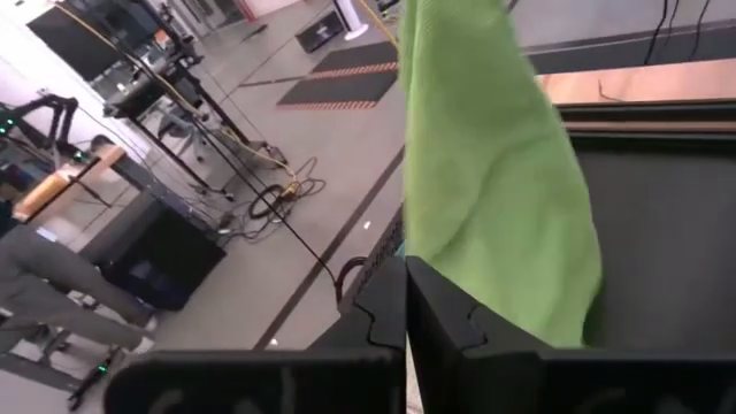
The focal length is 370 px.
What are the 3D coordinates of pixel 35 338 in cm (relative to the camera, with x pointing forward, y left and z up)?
(206.4, 188.2, -72.0)

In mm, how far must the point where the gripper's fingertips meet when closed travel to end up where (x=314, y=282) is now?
1790

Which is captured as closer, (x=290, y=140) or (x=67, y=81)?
(x=67, y=81)

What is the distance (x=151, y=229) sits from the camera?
2035 mm

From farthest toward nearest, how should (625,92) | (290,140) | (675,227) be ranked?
(290,140) → (625,92) → (675,227)

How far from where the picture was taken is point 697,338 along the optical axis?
0.319 m

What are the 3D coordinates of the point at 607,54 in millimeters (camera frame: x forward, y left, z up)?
(1969, -1267, 832)

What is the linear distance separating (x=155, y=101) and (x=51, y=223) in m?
0.972

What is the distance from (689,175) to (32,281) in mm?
2423

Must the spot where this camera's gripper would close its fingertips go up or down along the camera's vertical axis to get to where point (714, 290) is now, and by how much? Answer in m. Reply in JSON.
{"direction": "down", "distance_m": 0.054}

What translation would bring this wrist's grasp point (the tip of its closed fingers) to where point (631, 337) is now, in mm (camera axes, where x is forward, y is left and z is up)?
(233, -233, -100)

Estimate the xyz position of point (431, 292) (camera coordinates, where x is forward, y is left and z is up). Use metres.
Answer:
(0.080, -0.013, -0.018)

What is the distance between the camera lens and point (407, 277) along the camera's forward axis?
90 mm

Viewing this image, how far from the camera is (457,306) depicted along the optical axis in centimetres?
7.3

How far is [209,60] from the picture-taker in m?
5.128

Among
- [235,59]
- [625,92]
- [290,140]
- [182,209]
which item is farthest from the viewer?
[235,59]

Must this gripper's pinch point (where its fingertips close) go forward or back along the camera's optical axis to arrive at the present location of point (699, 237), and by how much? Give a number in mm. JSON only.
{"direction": "forward", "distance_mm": 259}

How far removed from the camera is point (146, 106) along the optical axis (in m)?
2.429

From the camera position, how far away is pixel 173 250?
7.013 ft

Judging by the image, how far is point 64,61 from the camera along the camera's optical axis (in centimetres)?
212.2

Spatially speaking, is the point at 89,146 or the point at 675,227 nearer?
the point at 675,227

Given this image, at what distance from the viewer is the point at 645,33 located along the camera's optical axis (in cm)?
193.0

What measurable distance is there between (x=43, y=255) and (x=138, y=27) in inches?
55.43

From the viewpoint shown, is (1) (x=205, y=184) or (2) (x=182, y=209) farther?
(1) (x=205, y=184)

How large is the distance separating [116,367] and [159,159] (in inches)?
68.32

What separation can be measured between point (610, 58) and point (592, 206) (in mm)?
1969

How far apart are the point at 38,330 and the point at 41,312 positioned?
0.375m
